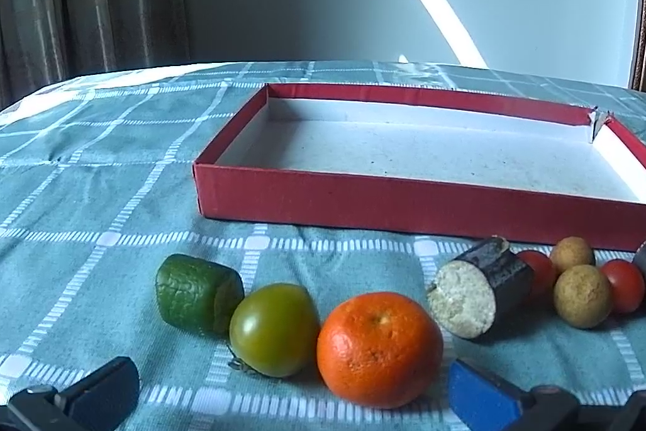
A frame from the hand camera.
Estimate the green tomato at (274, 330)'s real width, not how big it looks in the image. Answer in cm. roughly 3.2 cm
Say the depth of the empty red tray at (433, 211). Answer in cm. It's roughly 24.0 cm from the lens.
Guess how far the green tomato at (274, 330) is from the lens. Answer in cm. It's about 16.2 cm away.
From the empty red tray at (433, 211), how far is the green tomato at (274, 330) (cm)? Looks like 12.2 cm.
